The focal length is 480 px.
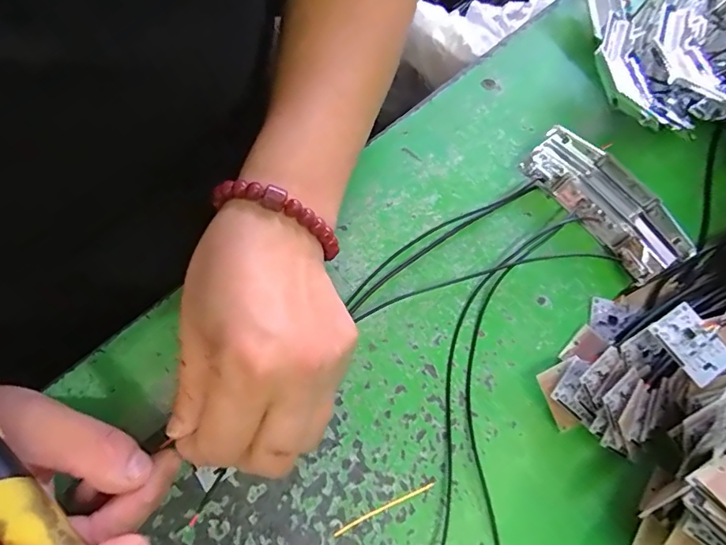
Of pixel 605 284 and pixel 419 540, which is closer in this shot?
pixel 419 540

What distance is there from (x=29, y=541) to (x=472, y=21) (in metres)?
0.41

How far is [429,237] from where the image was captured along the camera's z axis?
290mm

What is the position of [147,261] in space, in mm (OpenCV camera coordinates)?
(-137, -7, 296)

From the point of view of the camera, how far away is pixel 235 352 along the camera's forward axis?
0.18 metres

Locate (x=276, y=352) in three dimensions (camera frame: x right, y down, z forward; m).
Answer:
(-0.034, 0.031, 0.185)

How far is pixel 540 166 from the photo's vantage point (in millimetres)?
296

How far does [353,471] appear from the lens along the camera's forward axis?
244mm

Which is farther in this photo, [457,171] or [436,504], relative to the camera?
[457,171]

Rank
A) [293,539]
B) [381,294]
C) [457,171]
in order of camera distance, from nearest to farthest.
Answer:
[293,539]
[381,294]
[457,171]

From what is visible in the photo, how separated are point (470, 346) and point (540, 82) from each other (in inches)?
7.65

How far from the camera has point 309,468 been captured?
243mm

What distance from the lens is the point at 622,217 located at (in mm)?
290

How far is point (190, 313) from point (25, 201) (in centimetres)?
15.2

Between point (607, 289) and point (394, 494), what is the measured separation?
0.16 m

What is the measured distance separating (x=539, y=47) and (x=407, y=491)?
30.4cm

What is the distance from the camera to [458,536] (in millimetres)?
238

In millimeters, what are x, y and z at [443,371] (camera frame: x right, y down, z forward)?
(42, 53, 264)

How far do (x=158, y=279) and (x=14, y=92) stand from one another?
13.5 cm

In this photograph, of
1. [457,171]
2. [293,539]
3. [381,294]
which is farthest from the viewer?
[457,171]

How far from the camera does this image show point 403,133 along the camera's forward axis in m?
0.32

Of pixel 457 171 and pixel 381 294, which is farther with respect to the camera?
pixel 457 171

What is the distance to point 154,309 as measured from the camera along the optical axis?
263mm
